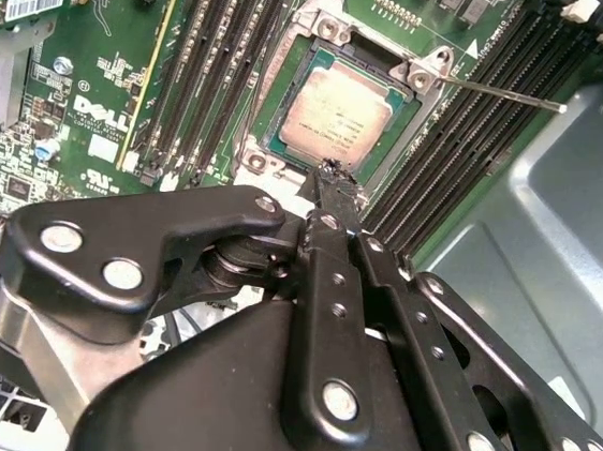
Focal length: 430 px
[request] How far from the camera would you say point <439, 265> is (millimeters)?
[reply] 240 millimeters
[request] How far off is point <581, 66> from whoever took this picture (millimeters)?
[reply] 186 millimeters
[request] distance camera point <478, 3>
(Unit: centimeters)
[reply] 16.6 centimeters
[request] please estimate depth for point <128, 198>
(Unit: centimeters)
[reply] 8.6 centimeters
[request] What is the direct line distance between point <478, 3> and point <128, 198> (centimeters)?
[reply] 15.6 centimeters
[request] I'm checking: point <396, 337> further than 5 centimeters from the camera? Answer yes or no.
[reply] yes
